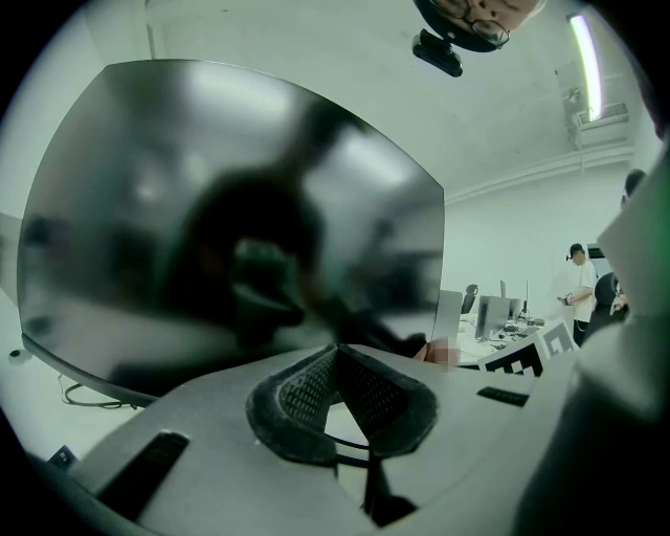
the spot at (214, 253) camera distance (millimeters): 108
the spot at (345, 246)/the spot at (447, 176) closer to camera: spot at (345, 246)
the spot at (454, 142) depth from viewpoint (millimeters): 1831
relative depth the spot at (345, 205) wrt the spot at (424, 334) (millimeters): -82
